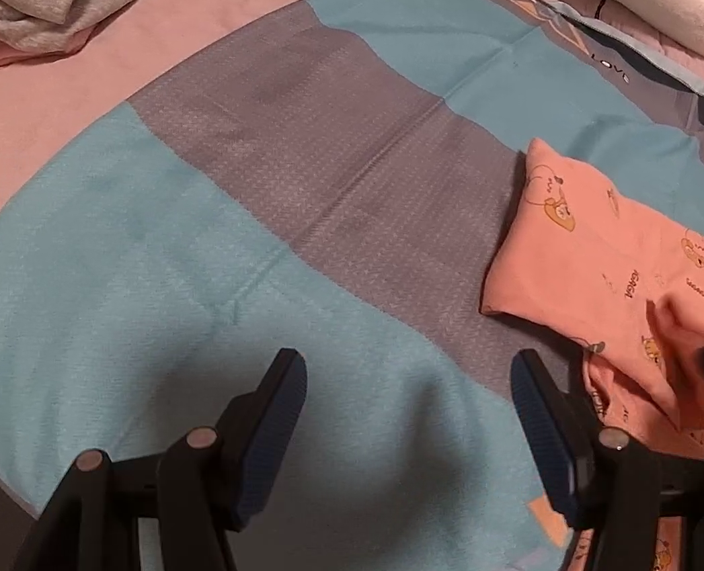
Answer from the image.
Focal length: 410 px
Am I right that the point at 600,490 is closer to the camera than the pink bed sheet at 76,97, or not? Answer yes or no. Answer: yes
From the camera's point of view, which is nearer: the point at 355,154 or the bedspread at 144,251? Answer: the bedspread at 144,251
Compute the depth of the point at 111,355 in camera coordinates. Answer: approximately 15.7 cm
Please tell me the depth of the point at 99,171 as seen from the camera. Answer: approximately 19.0 cm
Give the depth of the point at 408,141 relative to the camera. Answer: approximately 24.7 cm
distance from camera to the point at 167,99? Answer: approximately 22.0 cm
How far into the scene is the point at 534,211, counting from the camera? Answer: approximately 21.5 cm
